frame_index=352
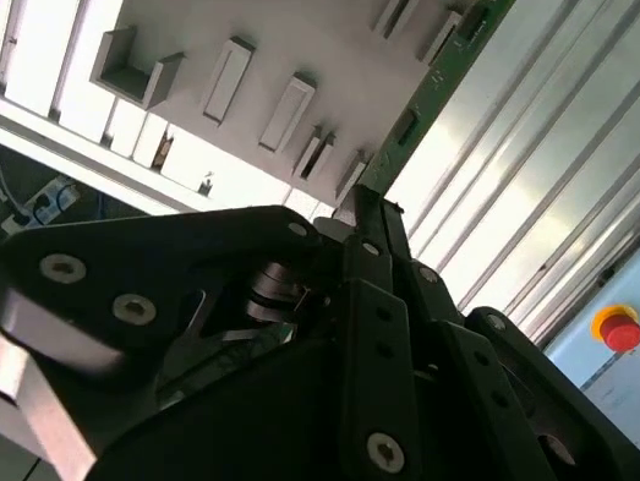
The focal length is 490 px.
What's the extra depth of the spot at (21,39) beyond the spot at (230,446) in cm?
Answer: 27.5
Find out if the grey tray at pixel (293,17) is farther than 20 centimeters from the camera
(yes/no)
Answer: yes
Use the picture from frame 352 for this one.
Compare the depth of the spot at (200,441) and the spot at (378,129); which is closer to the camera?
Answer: spot at (200,441)
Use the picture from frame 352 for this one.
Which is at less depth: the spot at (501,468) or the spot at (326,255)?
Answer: spot at (501,468)
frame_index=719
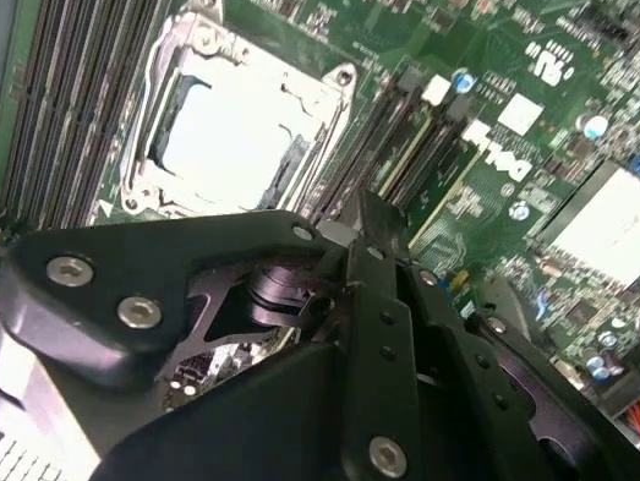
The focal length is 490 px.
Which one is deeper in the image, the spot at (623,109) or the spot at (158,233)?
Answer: spot at (623,109)
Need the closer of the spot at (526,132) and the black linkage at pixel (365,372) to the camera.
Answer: black linkage at pixel (365,372)
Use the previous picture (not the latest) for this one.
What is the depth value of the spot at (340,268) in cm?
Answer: 12.0
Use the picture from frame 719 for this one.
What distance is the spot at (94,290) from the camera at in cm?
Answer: 7.3
